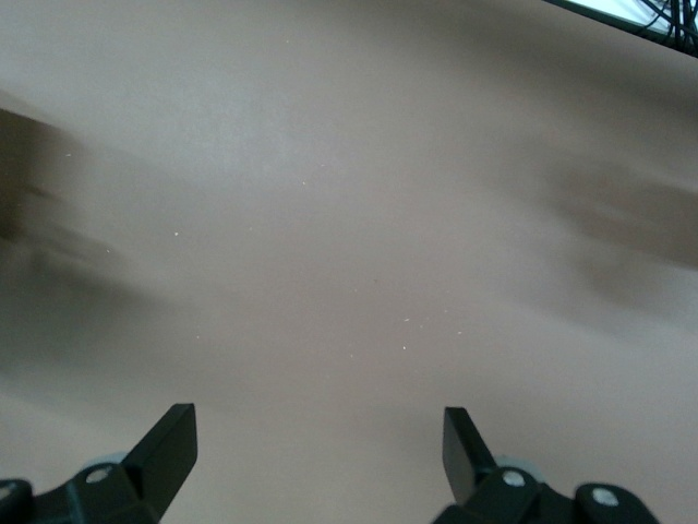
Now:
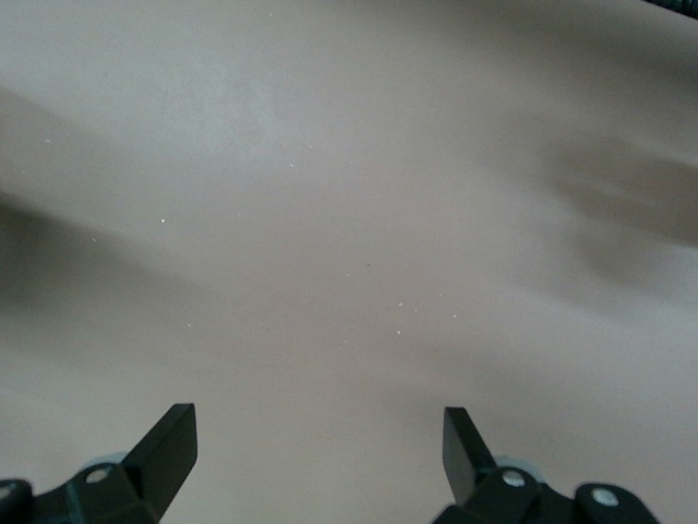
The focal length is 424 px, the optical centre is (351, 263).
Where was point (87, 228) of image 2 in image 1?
[102, 240]
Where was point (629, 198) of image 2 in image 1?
[629, 220]
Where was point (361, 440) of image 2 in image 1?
[365, 455]
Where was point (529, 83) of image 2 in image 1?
[532, 110]
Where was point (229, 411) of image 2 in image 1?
[234, 423]
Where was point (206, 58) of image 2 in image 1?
[225, 80]
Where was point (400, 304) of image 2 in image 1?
[406, 319]
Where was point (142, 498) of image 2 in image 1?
on the gripper
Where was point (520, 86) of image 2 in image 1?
[524, 113]
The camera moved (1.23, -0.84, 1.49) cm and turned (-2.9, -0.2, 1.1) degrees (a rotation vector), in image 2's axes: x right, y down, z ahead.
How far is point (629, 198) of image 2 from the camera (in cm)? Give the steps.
Same point in image 1: (629, 220)
Lens distortion: small
Corrected for the turn = (629, 220) rotated by (2.9, 0.2, -1.1) degrees = (632, 193)
Parallax in y = 193 - 198 = -5 px, too small to triangulate
Depth ≈ 53.2 cm
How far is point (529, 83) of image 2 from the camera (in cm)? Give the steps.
Same point in image 1: (532, 110)
Lens distortion: small
Corrected for the turn = (532, 110) rotated by (2.9, 0.2, -1.1) degrees = (534, 81)
Parallax in x = 534 - 529 = 5 px, too small to triangulate
Depth ≈ 52.3 cm
